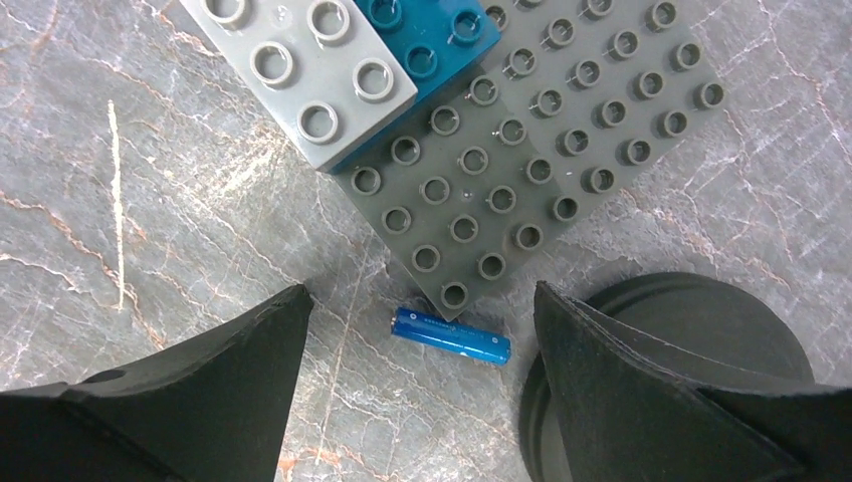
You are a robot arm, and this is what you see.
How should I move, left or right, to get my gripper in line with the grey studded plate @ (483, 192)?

right

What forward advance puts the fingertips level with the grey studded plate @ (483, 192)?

2.5cm

